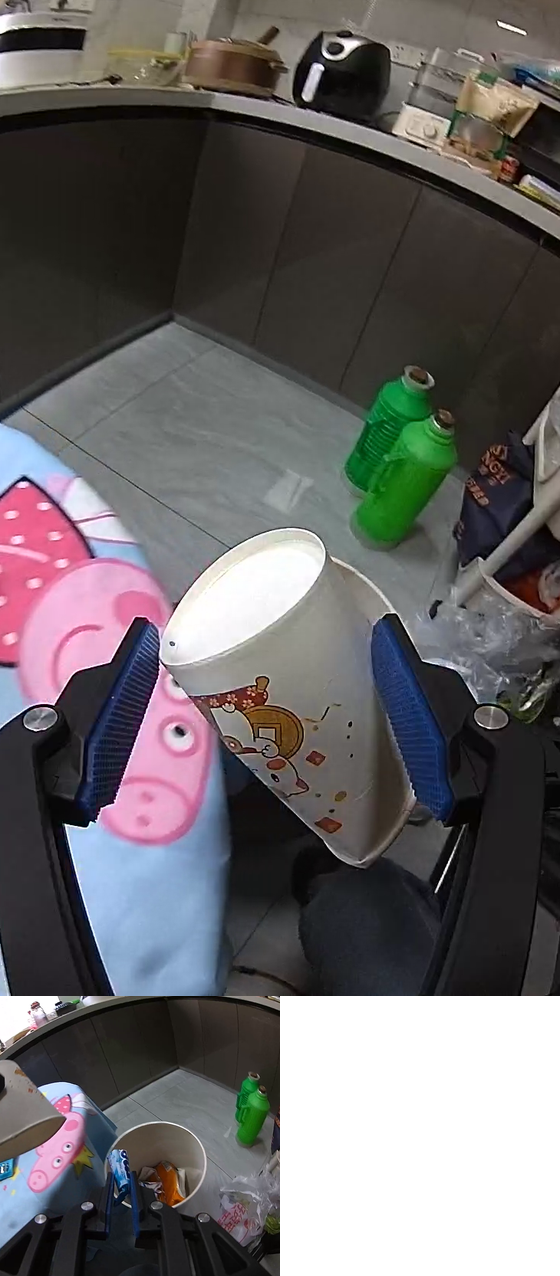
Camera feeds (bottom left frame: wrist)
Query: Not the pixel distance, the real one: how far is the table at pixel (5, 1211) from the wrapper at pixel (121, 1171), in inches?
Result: About 8.7 in.
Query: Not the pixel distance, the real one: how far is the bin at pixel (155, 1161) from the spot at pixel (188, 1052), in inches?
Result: About 45.8 in.
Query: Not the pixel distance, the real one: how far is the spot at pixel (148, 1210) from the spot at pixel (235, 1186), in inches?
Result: About 25.7 in.
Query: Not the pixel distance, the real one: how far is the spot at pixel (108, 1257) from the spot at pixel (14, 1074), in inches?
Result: About 30.3 in.
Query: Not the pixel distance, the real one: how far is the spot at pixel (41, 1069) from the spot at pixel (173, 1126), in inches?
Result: About 34.4 in.
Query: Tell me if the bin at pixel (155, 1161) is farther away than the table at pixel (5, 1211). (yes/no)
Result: yes
